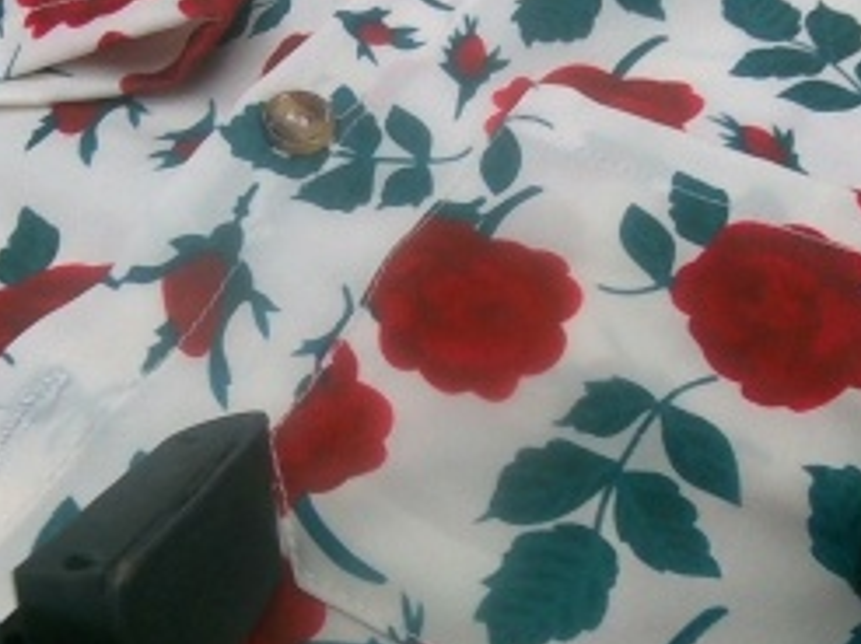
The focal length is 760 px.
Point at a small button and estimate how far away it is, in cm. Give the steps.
Pixel: (292, 117)
Endpoints: (264, 124), (334, 124)
Size in pixels = 334 - 264 = 70 px
Actual size ≈ 1.2 cm
Depth = focal length · actual size / size in pixels = 760 · 1.2 / 70 = 13.0 cm
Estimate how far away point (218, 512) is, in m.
0.074
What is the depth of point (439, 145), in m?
0.137
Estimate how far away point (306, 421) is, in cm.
9.7
